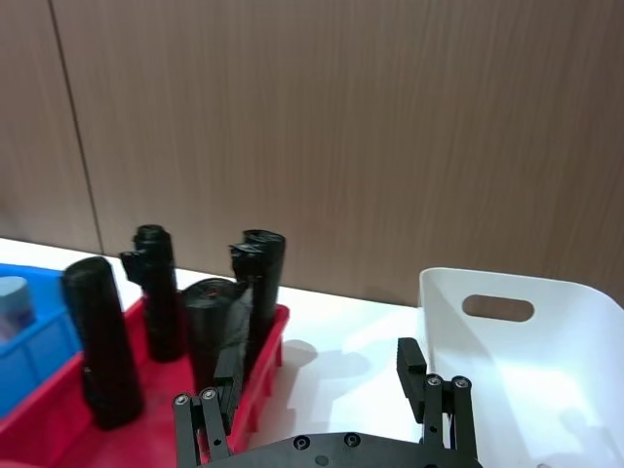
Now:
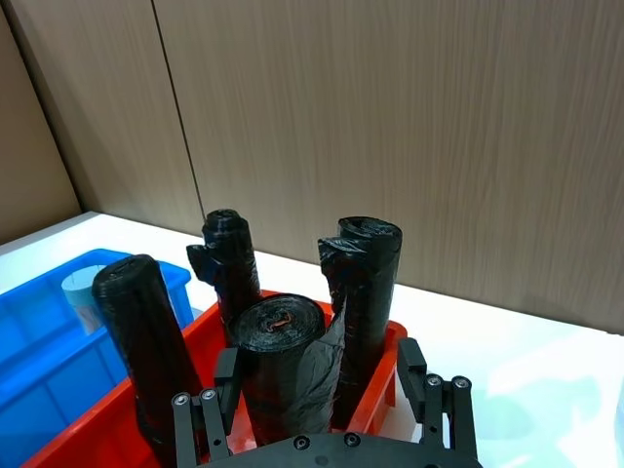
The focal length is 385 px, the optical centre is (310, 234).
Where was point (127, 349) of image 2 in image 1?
[85, 329]
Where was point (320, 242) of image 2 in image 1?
[230, 246]
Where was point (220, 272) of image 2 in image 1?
[147, 273]
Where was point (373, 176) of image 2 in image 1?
[260, 201]
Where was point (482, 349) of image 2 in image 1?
[340, 325]
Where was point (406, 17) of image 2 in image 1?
[284, 89]
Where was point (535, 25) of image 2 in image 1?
[365, 109]
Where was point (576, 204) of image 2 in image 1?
[394, 223]
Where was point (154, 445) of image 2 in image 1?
[98, 410]
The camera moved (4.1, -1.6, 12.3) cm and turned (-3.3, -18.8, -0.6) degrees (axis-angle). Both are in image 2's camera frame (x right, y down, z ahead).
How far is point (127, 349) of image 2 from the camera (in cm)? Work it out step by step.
Match in image 1: (85, 329)
Lens distortion: small
Without the rotation = (85, 329) rotated by (3.3, 18.8, 0.6) degrees = (232, 294)
Parallax in x = 232 − 127 = 105 px
Pixels from centre = 232 − 310 = -78 px
Depth = (focal length × move right − pixels from centre × move ahead) ÷ parallax = (385 × 4.1 − (-78) × 12.3) ÷ 105 = (1578.5 − (-959.4)) ÷ 105 = 2537.9 ÷ 105 = 24.2 cm
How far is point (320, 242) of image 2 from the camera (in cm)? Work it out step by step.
Match in image 1: (230, 246)
Lens distortion: small
Without the rotation = (230, 246) rotated by (3.3, 18.8, 0.6) degrees = (358, 223)
Parallax in x = 358 − 320 = 38 px
Pixels from centre = 358 − 310 = 48 px
Depth = (focal length × move right − pixels from centre × move ahead) ÷ parallax = (385 × 4.1 − 48 × 12.3) ÷ 38 = (1578.5 − 590.4) ÷ 38 = 988.1 ÷ 38 = 26.0 cm
